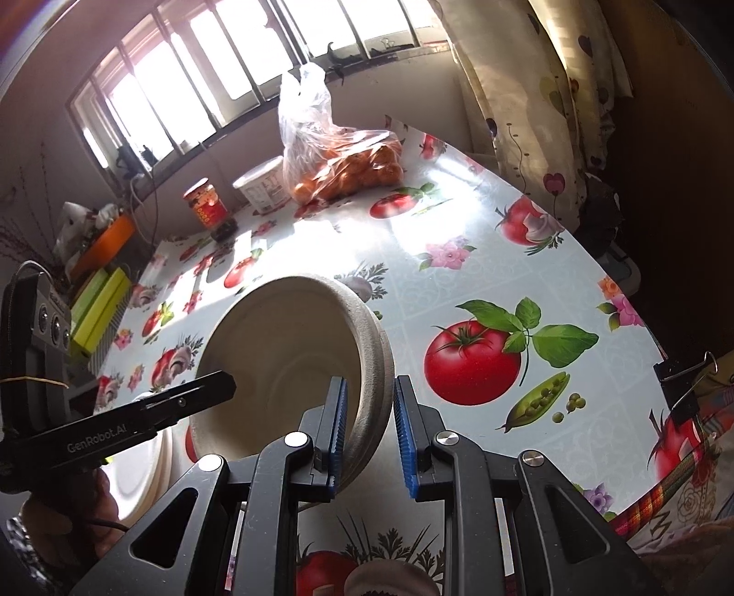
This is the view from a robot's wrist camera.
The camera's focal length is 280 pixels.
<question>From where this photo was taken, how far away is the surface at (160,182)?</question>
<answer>~23.8 inches</answer>
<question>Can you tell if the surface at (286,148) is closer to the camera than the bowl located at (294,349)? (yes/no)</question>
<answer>no</answer>
